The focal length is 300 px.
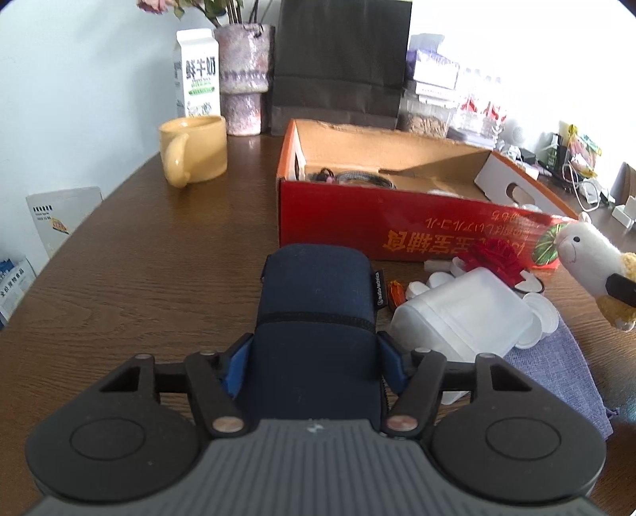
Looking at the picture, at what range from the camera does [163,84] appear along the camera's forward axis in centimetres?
55.7

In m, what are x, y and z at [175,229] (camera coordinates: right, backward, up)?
(-0.144, -0.279, 0.036)

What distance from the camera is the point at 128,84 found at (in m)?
0.54

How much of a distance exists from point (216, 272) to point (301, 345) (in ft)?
0.45

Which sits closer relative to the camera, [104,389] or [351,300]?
[104,389]

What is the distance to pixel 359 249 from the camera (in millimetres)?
246

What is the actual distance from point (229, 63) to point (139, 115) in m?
0.33

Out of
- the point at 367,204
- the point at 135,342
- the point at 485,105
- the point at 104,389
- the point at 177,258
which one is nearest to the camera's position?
the point at 104,389

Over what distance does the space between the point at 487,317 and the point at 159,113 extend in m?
0.79

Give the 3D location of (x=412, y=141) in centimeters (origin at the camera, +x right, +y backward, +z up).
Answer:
(14.4, -40.0, 18.4)

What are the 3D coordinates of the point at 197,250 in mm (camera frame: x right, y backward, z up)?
(-107, -255, 13)

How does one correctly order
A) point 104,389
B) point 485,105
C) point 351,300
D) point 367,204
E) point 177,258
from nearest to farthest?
point 104,389 → point 351,300 → point 367,204 → point 177,258 → point 485,105

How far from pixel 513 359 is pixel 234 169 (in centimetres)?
41.0

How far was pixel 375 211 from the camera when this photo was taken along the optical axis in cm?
22.1

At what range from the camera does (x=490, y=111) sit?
57.0 cm

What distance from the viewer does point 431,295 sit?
0.552 feet

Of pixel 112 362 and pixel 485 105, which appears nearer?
pixel 112 362

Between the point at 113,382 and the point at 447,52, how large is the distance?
31.71 inches

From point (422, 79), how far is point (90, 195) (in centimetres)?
96.1

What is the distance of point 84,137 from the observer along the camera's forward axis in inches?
23.82

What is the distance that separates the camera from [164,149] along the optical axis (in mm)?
327

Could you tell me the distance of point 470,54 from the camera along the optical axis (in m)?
0.52

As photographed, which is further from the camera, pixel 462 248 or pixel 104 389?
pixel 462 248
